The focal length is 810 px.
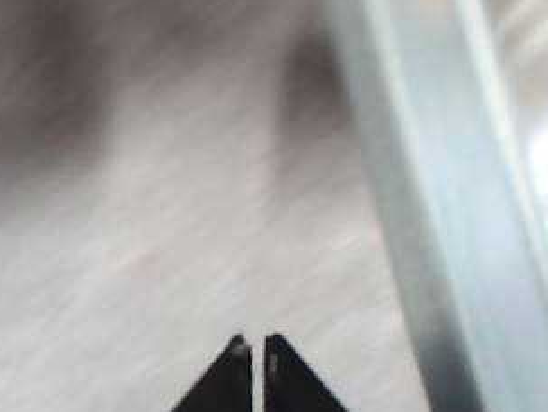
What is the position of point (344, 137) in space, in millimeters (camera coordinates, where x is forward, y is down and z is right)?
(235, -20, 20)

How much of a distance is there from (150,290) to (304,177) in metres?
0.06

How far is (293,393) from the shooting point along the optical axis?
0.10 meters

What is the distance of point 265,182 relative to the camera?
0.21m

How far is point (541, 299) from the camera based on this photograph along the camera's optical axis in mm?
187

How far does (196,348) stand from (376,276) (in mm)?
84

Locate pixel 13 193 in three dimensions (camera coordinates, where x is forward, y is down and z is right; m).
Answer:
(0.152, -0.002, -0.049)

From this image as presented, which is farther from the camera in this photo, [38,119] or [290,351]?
[38,119]

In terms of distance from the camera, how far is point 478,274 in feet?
0.54

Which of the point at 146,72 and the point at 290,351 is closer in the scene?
the point at 290,351

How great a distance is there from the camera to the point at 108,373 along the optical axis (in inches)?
6.95

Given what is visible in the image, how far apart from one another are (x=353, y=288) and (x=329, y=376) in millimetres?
27

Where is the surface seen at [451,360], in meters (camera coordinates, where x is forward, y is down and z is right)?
(0.154, 0.029, 0.033)

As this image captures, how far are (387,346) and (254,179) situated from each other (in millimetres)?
97

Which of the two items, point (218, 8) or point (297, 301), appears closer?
point (218, 8)

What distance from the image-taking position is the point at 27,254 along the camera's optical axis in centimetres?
15.6

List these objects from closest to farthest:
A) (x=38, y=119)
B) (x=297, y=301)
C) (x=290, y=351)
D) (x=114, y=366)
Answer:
(x=290, y=351)
(x=38, y=119)
(x=114, y=366)
(x=297, y=301)

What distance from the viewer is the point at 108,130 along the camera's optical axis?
0.17 meters

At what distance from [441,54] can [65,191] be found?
0.284 feet

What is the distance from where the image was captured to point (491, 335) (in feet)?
0.53

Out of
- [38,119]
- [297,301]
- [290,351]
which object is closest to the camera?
[290,351]

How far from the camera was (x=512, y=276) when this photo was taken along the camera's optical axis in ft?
0.58

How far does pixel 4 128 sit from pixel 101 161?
0.077ft
